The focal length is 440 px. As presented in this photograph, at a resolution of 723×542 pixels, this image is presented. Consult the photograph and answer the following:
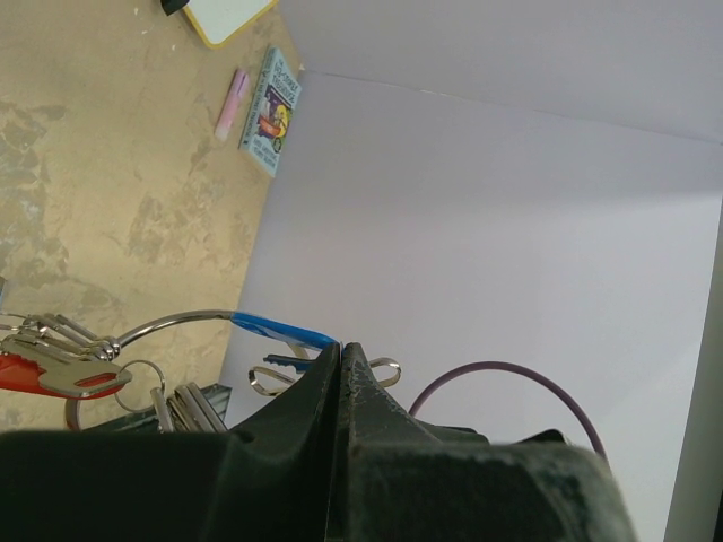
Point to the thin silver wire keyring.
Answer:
(170, 321)

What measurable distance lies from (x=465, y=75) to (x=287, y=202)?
0.456 metres

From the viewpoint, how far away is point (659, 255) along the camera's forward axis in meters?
0.885

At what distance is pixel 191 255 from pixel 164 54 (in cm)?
28.9

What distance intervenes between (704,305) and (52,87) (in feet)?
3.584

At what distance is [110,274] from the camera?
0.510 metres

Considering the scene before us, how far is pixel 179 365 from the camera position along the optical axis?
725mm

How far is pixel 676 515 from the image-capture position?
34.97 inches

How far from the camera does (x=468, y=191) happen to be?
944 mm

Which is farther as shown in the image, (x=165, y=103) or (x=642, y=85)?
(x=642, y=85)

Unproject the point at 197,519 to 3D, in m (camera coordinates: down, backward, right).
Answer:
(0.016, -0.029, -0.011)

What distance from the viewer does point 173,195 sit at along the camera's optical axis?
0.600 m

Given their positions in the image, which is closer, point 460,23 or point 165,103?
point 165,103

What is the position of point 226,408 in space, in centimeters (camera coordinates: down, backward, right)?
(29.3, -96.2, -30.9)

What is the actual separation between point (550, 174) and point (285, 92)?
570 millimetres

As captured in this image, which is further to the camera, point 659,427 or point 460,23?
point 659,427

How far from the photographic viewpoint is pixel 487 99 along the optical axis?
94.9cm

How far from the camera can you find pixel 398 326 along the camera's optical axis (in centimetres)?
93.3
